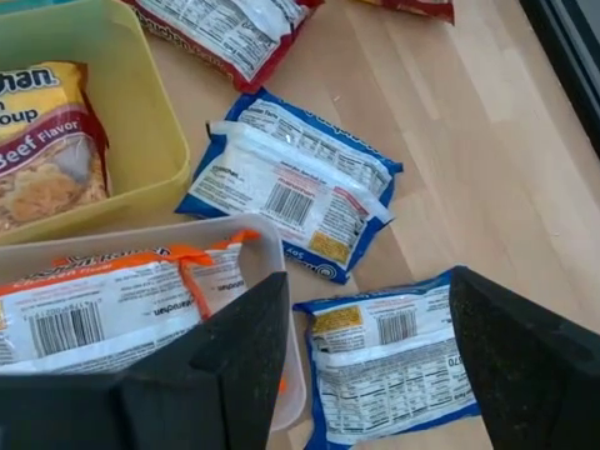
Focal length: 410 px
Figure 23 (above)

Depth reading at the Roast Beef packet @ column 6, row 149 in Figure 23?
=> 0.259 m
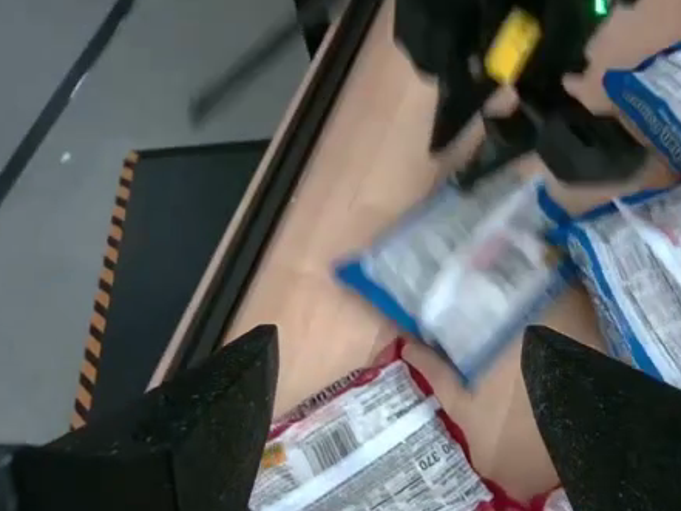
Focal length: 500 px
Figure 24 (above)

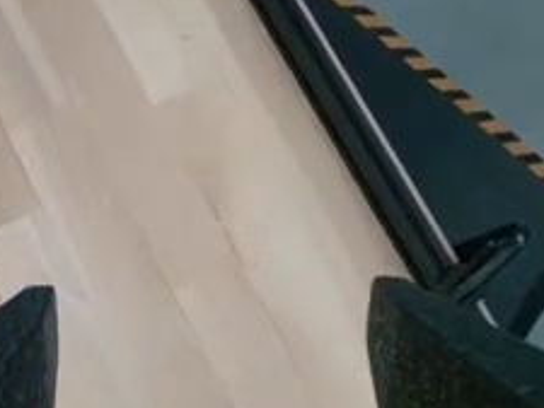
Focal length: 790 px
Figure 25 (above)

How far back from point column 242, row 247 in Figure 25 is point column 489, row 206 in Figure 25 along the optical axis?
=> 1.083 m
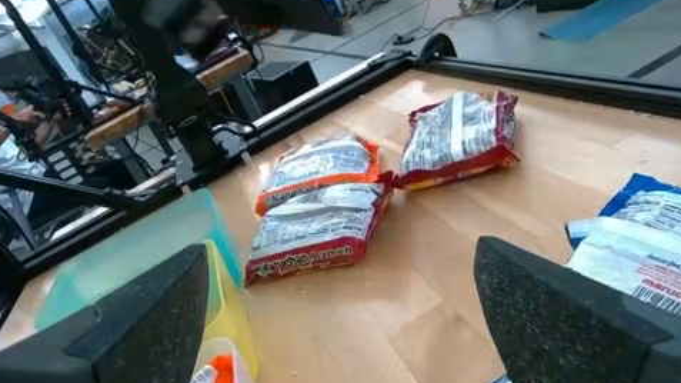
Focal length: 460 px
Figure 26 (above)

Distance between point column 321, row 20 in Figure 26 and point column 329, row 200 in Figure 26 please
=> 0.191 m
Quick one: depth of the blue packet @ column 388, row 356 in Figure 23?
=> 0.278 m
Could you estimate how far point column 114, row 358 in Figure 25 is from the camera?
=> 0.457 m
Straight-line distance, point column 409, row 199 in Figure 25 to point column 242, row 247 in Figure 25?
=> 0.118 m
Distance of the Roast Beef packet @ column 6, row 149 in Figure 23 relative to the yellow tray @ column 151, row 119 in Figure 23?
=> 0.087 m
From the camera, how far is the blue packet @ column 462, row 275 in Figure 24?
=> 0.320 m
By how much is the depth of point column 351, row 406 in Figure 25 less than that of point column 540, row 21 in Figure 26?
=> 2.683 m
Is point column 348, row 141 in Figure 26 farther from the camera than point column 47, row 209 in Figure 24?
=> No
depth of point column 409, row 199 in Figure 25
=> 0.538 m
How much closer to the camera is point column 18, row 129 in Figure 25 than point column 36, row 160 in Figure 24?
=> 1.134 m
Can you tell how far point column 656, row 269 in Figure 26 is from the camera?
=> 0.229 m
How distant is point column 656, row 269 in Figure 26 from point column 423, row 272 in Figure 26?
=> 0.152 m
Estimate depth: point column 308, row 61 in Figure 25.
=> 0.539 m
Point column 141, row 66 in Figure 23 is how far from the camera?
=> 0.278 m
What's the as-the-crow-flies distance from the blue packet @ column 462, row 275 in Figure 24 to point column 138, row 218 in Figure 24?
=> 1.261 m
